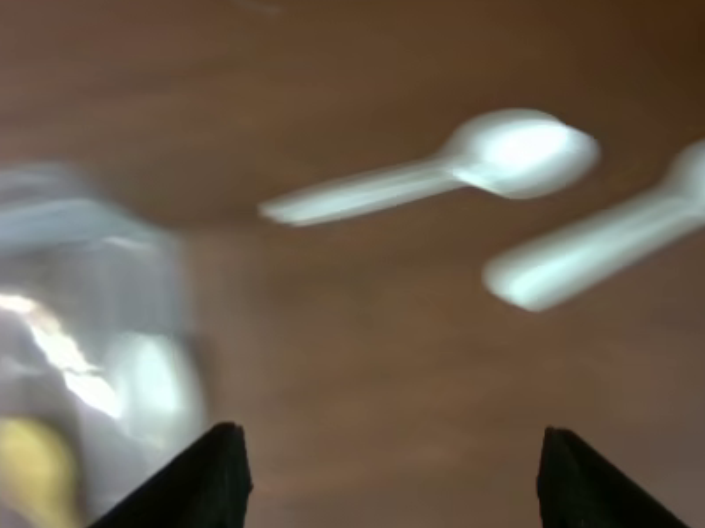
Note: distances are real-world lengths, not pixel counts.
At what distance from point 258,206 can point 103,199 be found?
3.64 inches

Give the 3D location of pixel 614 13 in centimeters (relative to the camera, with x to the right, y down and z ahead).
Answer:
(14.9, -14.3, 30.9)

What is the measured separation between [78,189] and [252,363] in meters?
0.146

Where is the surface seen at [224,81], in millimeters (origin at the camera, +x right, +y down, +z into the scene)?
(-74, -107, 337)

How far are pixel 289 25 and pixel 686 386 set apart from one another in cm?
29.7

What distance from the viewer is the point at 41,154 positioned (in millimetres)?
349

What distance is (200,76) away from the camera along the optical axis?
34.0cm

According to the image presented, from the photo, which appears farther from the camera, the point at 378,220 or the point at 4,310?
the point at 4,310

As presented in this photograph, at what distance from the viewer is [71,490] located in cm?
32.7

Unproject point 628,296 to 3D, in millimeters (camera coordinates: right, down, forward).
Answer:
(147, 17, 295)

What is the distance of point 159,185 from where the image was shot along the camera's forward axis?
337 mm

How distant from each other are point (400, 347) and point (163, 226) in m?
0.152

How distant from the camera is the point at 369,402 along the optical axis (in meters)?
0.309

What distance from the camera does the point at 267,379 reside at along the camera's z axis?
31.8 centimetres

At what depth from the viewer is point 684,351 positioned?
11.34 inches

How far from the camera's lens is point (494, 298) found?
0.998 feet

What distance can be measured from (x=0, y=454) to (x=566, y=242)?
33.5cm

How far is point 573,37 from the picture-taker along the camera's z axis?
0.311 m

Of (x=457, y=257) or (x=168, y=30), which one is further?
(x=168, y=30)

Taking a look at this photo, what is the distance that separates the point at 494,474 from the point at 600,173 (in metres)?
0.171
